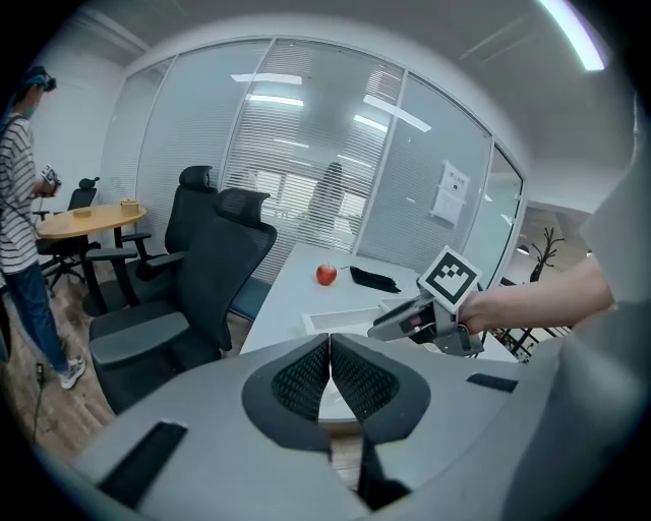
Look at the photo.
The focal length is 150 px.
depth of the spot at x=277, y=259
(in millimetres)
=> 1110 mm.
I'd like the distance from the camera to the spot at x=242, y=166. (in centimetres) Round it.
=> 87 cm.
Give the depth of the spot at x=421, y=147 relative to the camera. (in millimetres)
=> 899 mm.
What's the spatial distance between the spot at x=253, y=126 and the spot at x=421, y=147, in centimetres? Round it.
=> 121 cm.
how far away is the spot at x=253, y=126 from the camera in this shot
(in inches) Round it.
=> 31 in.
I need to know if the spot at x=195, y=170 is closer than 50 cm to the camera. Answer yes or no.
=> No.
